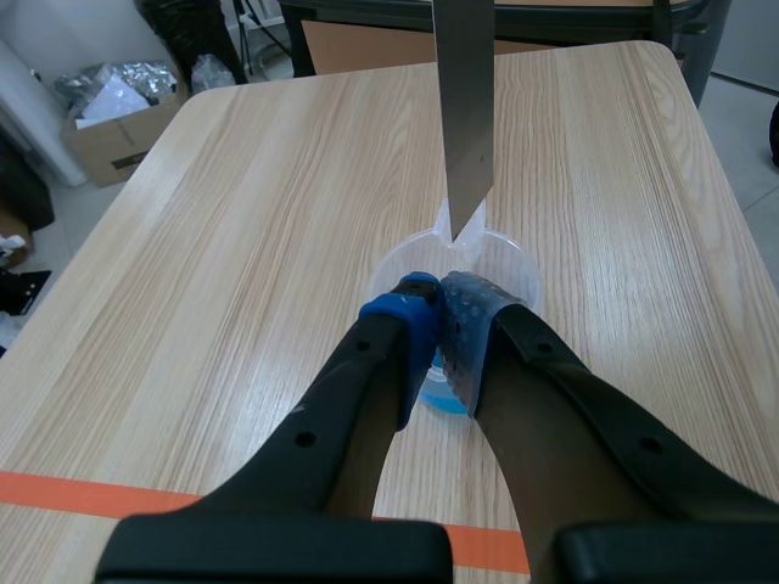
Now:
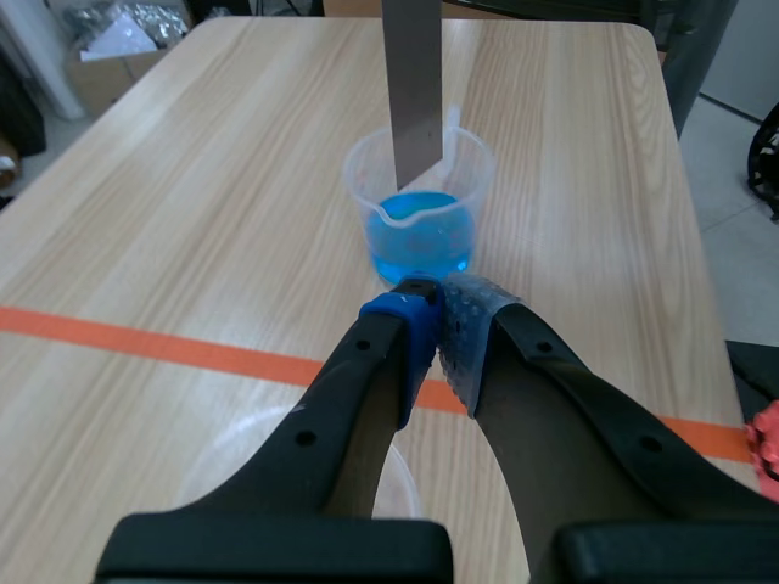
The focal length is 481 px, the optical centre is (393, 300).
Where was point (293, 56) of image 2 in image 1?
[288, 125]
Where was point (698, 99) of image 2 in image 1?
[708, 81]
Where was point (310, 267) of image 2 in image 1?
hidden
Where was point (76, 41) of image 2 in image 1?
[70, 110]
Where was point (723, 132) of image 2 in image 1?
[738, 109]
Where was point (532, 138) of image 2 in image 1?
[562, 194]
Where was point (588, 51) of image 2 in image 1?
[604, 79]
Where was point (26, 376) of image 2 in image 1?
[45, 566]
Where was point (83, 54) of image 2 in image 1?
[78, 121]
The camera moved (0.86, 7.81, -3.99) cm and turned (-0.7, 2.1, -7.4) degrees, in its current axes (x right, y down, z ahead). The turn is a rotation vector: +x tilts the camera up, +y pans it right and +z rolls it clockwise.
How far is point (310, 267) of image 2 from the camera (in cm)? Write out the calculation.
In image 1: hidden, so can't triangulate
Estimated depth ≈ 37.1 cm
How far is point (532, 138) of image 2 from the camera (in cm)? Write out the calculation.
In image 1: (562, 194)
Lens distortion: small
Corrected for the turn = (562, 194) rotated by (0.7, -2.1, 7.4) degrees = (555, 211)
Shift in y = 211 - 138 = 73 px
Pixels from centre = 211 - 300 = -89 px
Depth = (focal length · move down - pixels from centre · move ahead) / shift = (481 · 7.81 - (-89) · (-3.99)) / 73 = (3756.61 - 355.11) / 73 = 3401.5 / 73 = 46.6 cm
